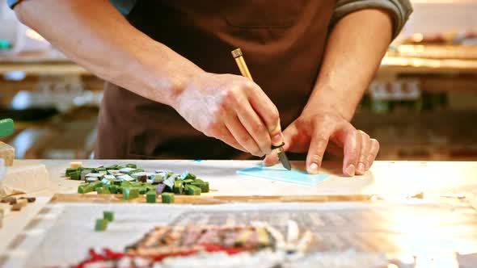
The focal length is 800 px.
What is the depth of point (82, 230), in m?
0.73
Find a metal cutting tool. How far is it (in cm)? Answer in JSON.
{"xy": [246, 74], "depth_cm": 94.7}
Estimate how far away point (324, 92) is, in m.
1.07
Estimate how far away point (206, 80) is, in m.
0.91
